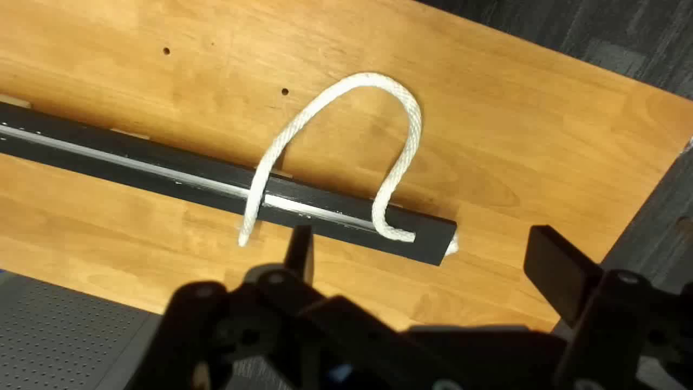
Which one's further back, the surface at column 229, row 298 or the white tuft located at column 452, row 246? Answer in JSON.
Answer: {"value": "white tuft located at column 452, row 246"}
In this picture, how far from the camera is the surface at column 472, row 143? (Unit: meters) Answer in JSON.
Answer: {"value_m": 0.535}
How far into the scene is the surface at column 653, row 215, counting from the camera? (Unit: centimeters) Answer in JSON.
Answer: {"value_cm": 156.0}
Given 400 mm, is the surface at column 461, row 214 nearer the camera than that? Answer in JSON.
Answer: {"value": false}
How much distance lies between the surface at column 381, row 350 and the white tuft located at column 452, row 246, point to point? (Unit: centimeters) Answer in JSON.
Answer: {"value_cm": 48.8}
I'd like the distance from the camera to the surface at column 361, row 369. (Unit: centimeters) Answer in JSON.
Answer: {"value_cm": 7.8}
